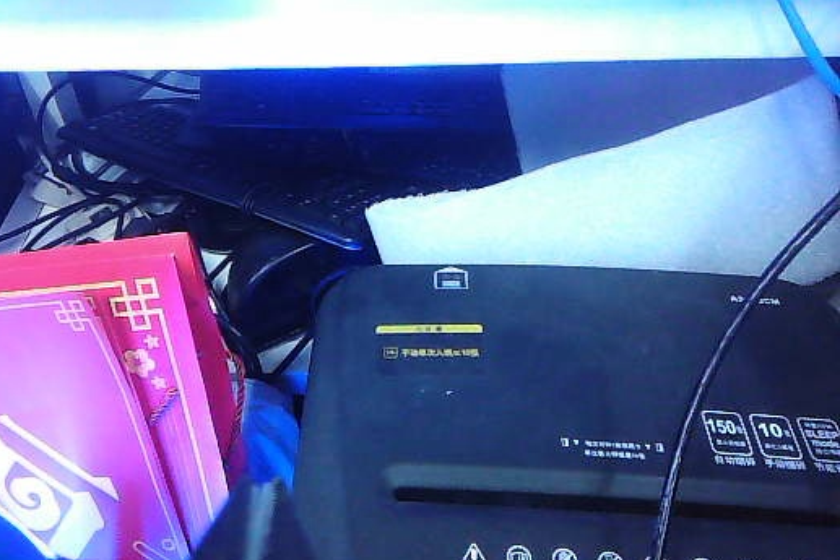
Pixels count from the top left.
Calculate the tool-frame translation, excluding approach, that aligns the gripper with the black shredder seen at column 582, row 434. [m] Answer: You'd move 0.146 metres right and 0.245 metres down.
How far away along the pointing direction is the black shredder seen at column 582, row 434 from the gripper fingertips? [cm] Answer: I'd say 22.8 centimetres.
